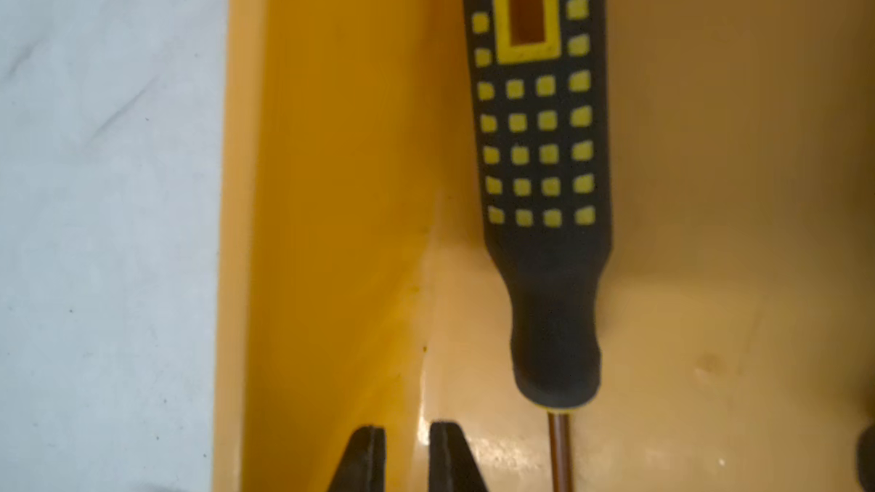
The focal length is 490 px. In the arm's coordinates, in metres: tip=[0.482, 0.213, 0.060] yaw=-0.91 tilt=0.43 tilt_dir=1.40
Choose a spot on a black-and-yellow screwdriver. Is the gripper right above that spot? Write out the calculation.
Black-and-yellow screwdriver: at (542, 131)
Going straight down, the gripper lands at: (450, 358)
Offset right in the image ≈ 0.022 m
Offset up in the image ≈ 0.058 m
Image right, in the arm's axes = (cos(yaw), sin(yaw)) = (cos(-0.91), sin(-0.91)) = (0.614, -0.790)
Image up, in the arm's axes = (-sin(yaw), cos(yaw)) = (0.790, 0.614)
Move = offset right × image right + offset up × image up = 0.022 × (0.614, -0.790) + 0.058 × (0.790, 0.614) = (0.059, 0.018) m
Target = tip + move = (0.482, 0.213) + (0.059, 0.018) = (0.541, 0.231) m
Distance to move = √(0.059² + 0.018²) = 0.062 m
Lined up (within 0.02 m)? 0.062 ≥ 0.02, so no
